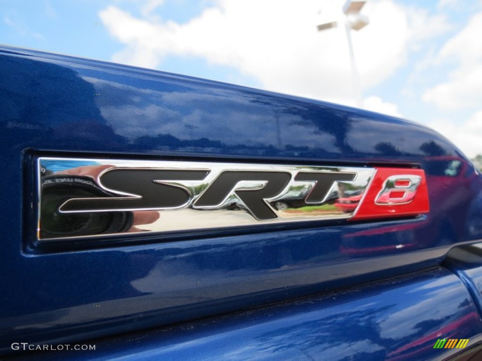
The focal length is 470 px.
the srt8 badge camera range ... 19.8 cm
